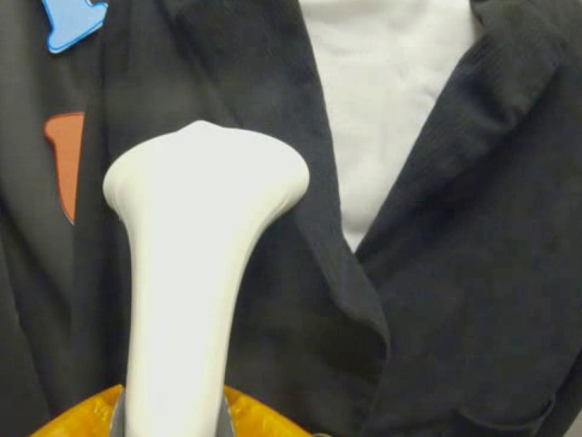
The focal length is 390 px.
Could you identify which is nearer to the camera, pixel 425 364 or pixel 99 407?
pixel 99 407

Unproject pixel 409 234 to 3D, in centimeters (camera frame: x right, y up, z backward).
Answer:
(6.5, -0.9, -20.2)

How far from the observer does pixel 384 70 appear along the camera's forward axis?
19.8cm

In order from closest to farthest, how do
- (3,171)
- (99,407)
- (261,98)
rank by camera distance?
(99,407) → (261,98) → (3,171)

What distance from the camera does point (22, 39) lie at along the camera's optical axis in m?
0.575

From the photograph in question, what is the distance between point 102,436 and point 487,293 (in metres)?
0.201

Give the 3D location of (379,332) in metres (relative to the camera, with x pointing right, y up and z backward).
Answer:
(0.049, -0.066, -0.191)

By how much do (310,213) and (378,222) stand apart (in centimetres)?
4.3

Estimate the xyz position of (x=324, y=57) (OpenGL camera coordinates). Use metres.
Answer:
(0.025, 0.103, -0.202)

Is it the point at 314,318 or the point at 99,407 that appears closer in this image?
the point at 99,407

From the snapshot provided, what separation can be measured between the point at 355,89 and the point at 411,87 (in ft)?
0.108

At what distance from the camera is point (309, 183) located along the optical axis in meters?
0.189

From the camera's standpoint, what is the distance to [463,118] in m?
0.178

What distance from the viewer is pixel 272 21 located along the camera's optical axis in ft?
0.598

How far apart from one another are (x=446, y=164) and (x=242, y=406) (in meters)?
0.156

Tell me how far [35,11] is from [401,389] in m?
0.939

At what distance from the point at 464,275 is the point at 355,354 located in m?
0.079

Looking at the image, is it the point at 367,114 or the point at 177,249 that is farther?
the point at 367,114

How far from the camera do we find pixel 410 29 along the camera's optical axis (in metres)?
0.191

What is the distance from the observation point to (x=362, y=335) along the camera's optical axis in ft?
0.649

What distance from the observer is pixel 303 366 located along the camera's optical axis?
214 mm

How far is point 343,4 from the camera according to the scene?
193mm

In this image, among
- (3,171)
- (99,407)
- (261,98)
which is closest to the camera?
(99,407)
